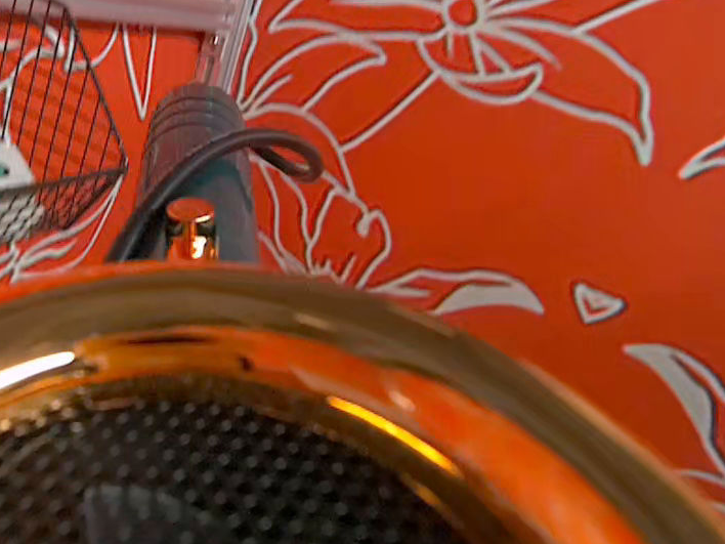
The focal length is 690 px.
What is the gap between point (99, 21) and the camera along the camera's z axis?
0.589 meters

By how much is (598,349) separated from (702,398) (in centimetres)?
7.3

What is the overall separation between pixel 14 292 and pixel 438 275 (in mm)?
610

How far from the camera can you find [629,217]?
0.616m

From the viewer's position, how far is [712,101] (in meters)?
0.588

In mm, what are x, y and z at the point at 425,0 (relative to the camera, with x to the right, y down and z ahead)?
(49, -227, 646)

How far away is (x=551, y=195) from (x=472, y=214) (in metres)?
0.063

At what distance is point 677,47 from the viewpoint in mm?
590

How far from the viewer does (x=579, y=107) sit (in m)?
0.618

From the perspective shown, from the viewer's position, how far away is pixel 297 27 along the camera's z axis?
26.92 inches

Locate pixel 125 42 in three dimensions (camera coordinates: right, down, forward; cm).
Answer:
(-22.5, -20.7, 62.1)

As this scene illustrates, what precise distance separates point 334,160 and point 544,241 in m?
0.197

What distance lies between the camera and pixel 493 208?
65.0 cm

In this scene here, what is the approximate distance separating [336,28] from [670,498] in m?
0.644

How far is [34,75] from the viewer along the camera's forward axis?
565 mm

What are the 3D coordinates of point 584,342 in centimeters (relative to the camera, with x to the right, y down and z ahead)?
(16.8, 5.3, 63.7)

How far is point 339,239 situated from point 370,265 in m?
0.041

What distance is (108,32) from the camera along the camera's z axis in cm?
60.0
